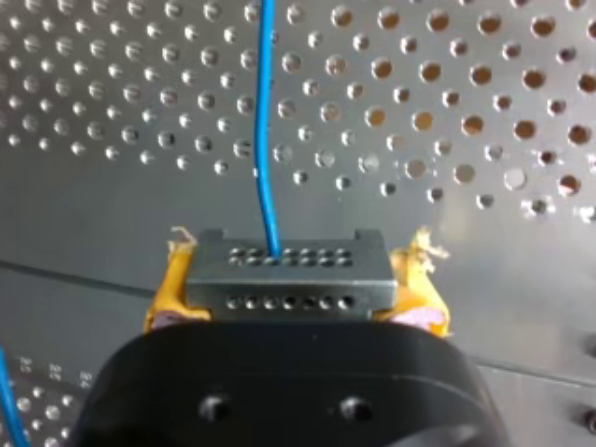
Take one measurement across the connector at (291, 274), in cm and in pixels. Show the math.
Real size ≈ 4.2 cm
Edge pixels: (187, 274), (393, 274)
Size in the image = 393 - 187 = 206 px
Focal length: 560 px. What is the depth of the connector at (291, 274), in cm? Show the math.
Distance = focal length × real size / size in the image = 560 × 4.2 / 206 = 11.4 cm
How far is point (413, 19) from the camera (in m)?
0.235
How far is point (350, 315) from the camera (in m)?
0.114
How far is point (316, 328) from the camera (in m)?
0.087
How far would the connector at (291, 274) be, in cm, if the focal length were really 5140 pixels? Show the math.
Distance = focal length × real size / size in the image = 5140 × 4.2 / 206 = 104.8 cm
